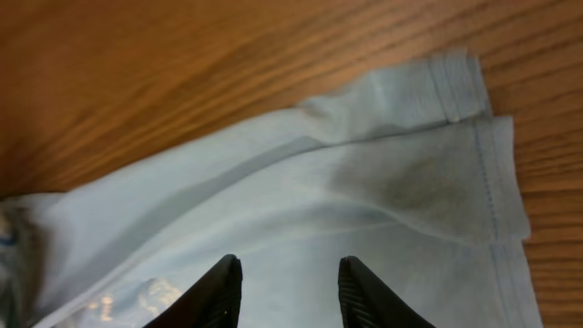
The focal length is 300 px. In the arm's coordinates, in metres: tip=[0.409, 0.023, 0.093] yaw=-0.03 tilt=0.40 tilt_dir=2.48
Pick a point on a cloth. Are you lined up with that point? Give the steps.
Cloth: pixel (365, 174)
Going straight down, the gripper lands at: (340, 190)
Error right in the picture ≈ 0.015 m
Error up in the picture ≈ 0.011 m
Picture right, in the arm's axes = (cos(yaw), sin(yaw)) = (cos(-0.03), sin(-0.03)) = (1.000, -0.030)
Picture up, in the arm's axes = (-sin(yaw), cos(yaw)) = (0.030, 1.000)
Move = error right × picture right + error up × picture up = 0.015 × (1.000, -0.030) + 0.011 × (0.030, 1.000) = (0.015, 0.011) m
Goal = tip + move = (0.409, 0.023) + (0.015, 0.011) = (0.424, 0.034) m
Length of the move = √(0.015² + 0.011²) = 0.019 m
Lined up (within 0.02 m)? 0.019 < 0.02, so yes
